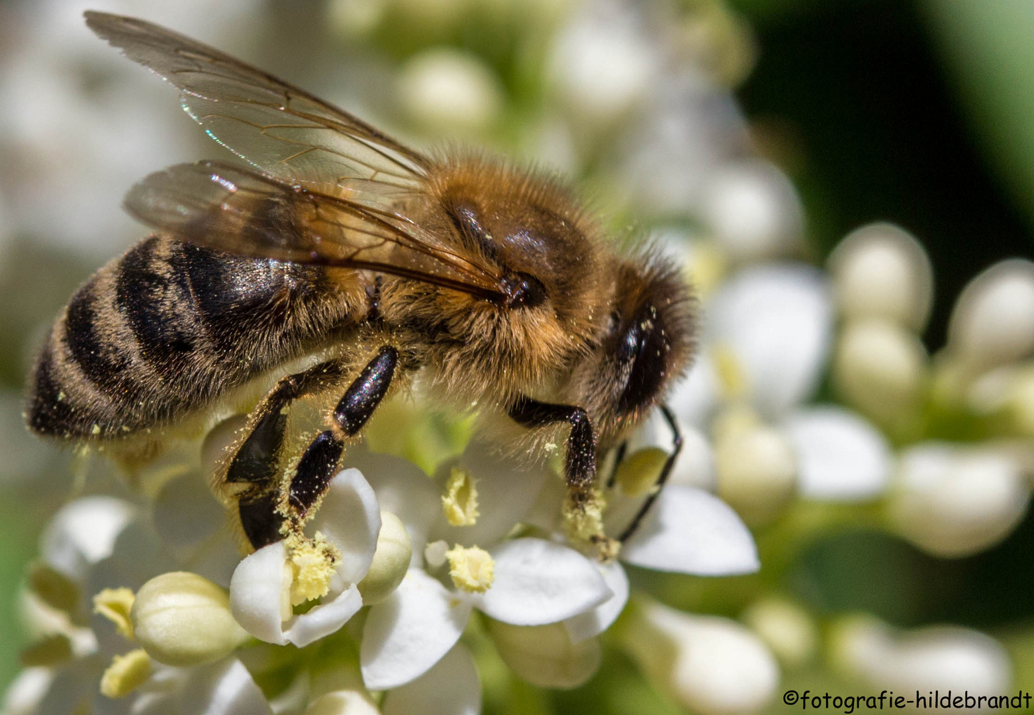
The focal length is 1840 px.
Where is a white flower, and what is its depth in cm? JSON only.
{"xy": [513, 562], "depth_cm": 3.5}
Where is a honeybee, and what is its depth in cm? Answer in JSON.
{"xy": [351, 296], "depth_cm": 3.5}
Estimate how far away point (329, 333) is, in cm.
3.6
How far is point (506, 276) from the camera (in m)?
0.035
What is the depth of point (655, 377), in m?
0.036
